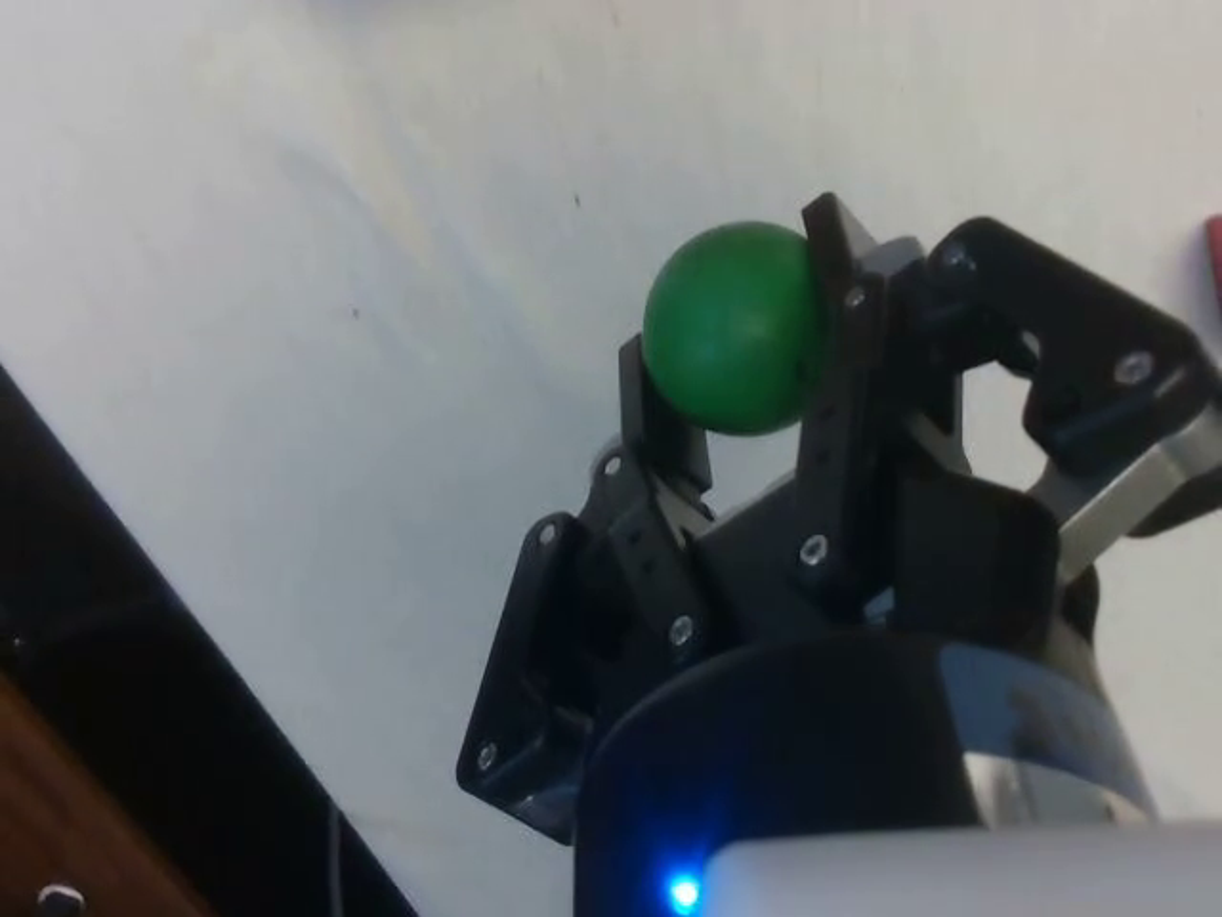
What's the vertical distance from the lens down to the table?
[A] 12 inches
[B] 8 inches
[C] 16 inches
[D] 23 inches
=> C
